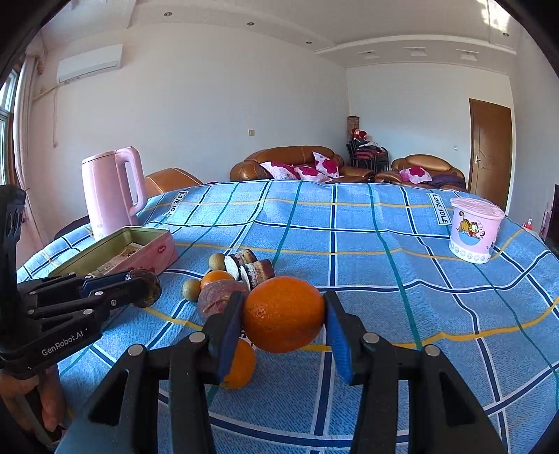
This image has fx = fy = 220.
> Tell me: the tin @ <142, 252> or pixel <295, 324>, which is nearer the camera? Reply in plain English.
Pixel <295, 324>, by the look of it.
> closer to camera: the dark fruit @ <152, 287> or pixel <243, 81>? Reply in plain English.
That would be the dark fruit @ <152, 287>.
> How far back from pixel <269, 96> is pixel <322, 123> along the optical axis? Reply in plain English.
Close to 83 cm.
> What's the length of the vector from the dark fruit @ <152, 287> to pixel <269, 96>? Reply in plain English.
Roughly 329 cm in a straight line.
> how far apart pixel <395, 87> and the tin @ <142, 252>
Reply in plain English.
It comes to 472 cm.
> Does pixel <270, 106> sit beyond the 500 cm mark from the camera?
no
